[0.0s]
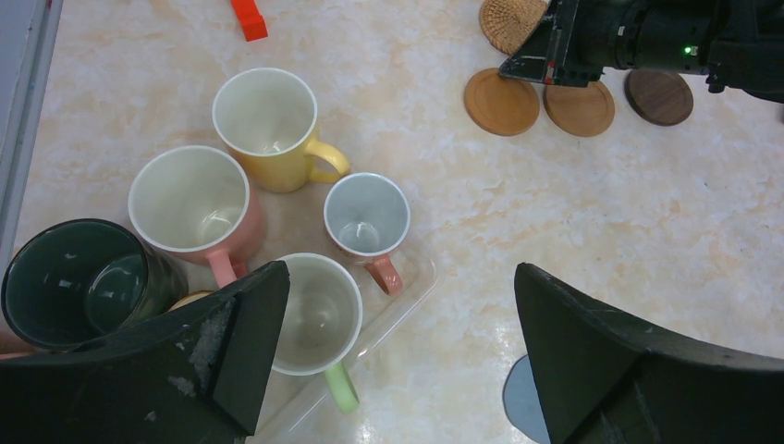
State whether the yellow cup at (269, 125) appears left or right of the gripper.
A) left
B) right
A)
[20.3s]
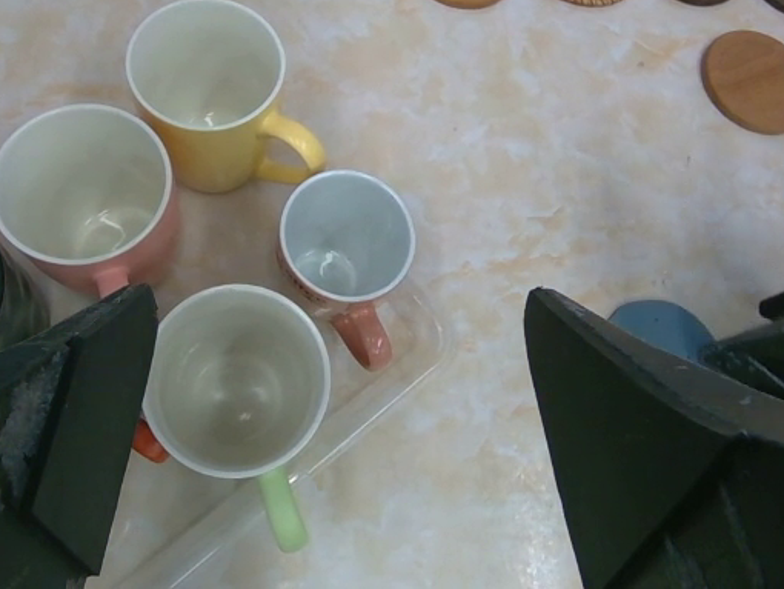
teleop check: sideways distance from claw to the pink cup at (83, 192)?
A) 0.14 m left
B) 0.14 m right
A)
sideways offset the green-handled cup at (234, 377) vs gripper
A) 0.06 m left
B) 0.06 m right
A)
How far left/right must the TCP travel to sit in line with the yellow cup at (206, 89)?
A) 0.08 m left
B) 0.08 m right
A)
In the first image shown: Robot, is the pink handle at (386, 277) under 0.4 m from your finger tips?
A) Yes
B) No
A)
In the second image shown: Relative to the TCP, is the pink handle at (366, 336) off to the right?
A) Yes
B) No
A)
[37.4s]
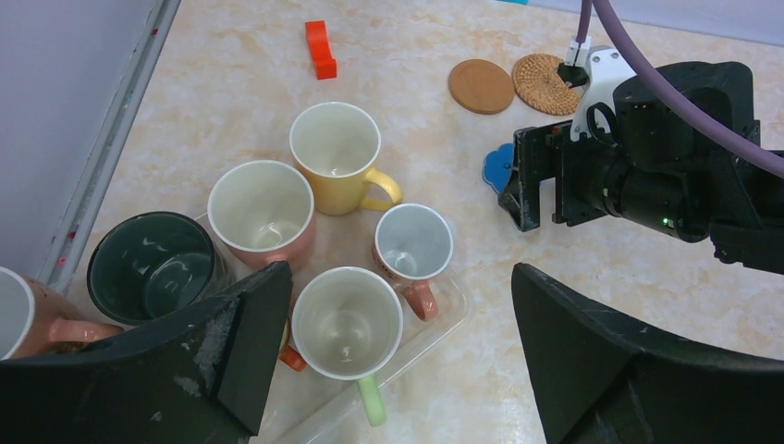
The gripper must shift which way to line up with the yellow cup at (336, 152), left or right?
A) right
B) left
B)
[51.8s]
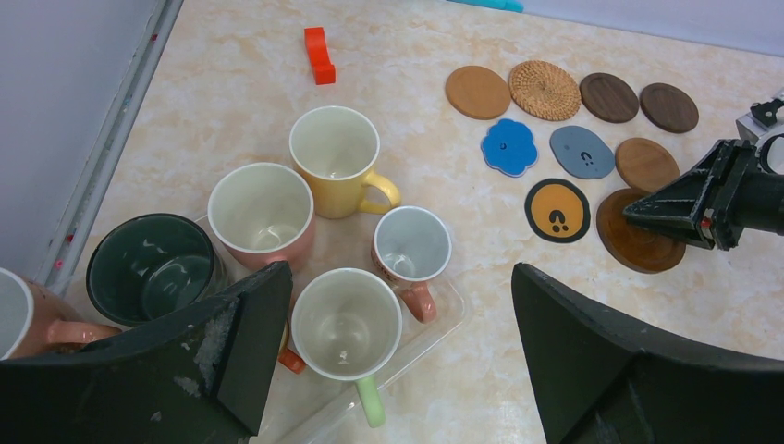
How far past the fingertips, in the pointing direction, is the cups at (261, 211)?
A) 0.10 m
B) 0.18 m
B)
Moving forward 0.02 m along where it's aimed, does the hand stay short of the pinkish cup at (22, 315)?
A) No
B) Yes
B)
